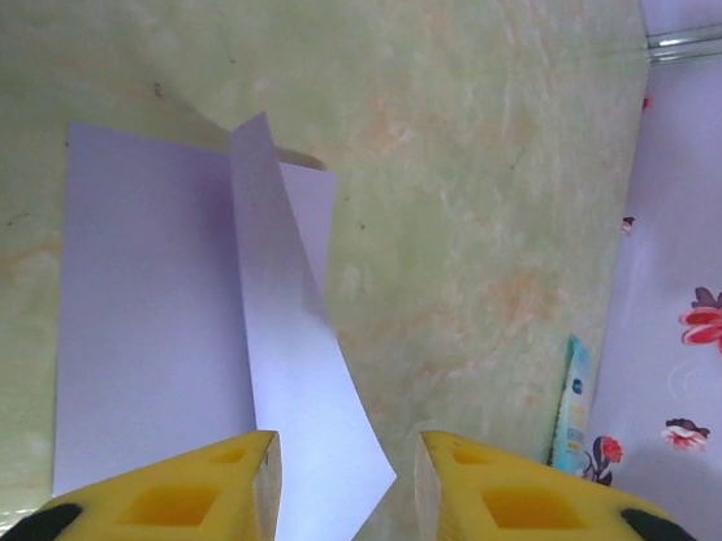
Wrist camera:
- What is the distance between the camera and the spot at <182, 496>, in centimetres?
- About 7.1 cm.
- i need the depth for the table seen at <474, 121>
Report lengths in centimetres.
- About 30.3 cm.
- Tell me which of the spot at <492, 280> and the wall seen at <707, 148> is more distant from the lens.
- The wall seen at <707, 148>.
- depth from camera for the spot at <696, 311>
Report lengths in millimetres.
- About 627 mm.
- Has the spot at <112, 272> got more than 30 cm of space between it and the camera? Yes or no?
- No.
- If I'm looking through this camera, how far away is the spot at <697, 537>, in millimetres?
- About 583 mm.
